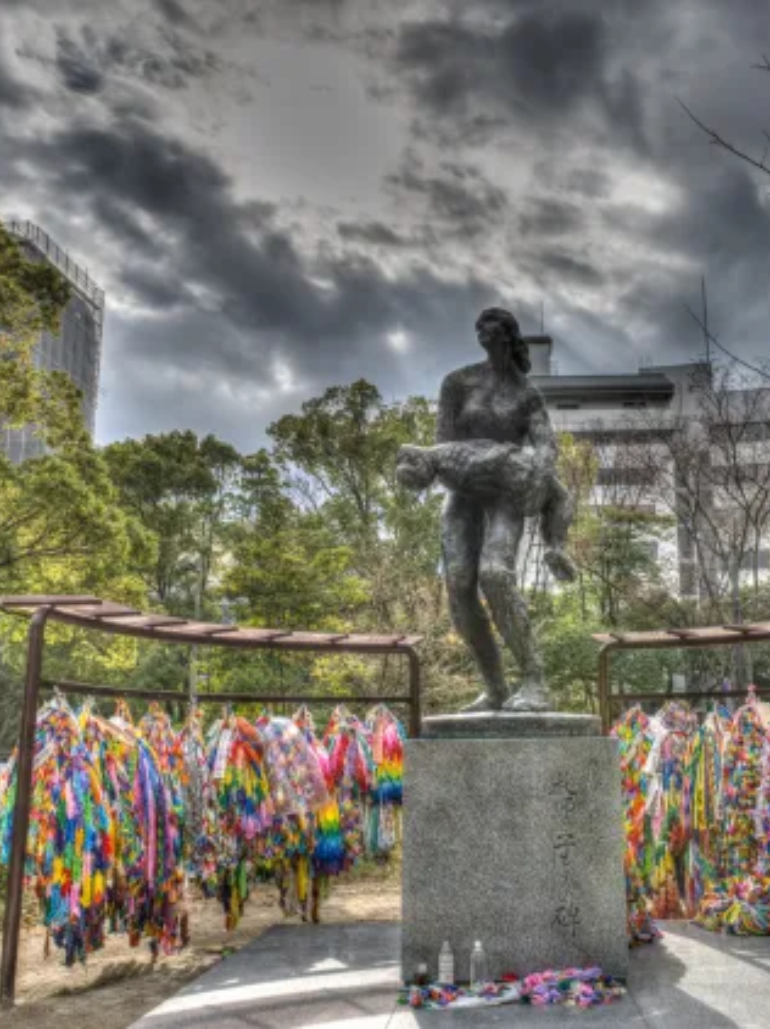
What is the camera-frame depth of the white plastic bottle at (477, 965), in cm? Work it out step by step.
Edges: (475, 939), (480, 991)
Actual span across the view ≈ 25.5 cm
Apparent span = sqrt((480 - 475)^2 + (991 - 939)^2) = 52 px
Focal length ≈ 870 px
Depth = focal length * actual span / apparent span = 870 * 25.5 / 52 = 426.6 cm
